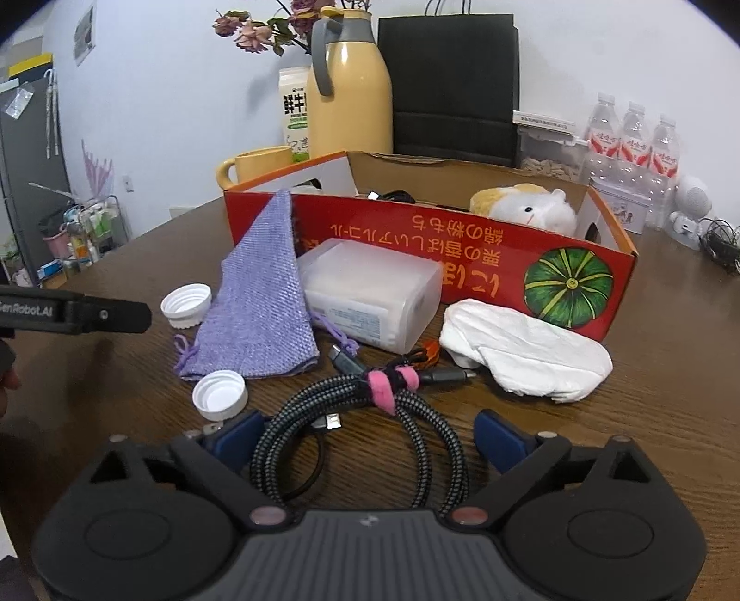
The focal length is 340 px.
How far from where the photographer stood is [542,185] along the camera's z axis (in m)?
0.340

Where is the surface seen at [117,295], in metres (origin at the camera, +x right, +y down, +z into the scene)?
(-0.258, -0.040, 0.279)

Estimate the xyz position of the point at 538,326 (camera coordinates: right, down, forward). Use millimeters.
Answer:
(106, -5, 200)

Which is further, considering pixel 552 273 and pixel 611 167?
pixel 611 167

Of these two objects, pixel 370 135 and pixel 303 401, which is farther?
pixel 370 135

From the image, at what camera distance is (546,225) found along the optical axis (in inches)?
9.03

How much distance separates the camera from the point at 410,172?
40.8 cm

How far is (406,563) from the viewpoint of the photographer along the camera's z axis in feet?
0.145

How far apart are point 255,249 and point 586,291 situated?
228 millimetres

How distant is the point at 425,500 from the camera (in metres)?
0.124

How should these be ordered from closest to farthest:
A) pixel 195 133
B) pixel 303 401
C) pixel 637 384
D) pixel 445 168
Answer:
pixel 303 401, pixel 637 384, pixel 445 168, pixel 195 133

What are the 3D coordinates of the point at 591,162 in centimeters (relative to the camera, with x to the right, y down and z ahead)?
(38.3, -29.9, 45.3)

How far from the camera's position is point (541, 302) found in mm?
204

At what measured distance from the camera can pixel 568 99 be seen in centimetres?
44.4

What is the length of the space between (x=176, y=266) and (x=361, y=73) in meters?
0.370

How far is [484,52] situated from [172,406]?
611 mm

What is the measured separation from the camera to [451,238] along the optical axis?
0.681ft

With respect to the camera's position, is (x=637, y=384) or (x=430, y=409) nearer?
(x=430, y=409)

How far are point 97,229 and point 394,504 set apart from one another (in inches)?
70.09

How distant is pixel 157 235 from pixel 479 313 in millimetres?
452

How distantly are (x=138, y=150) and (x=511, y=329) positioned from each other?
1572 millimetres

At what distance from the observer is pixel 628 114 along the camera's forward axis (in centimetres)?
38.9

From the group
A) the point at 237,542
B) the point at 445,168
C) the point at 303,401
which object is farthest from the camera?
the point at 445,168
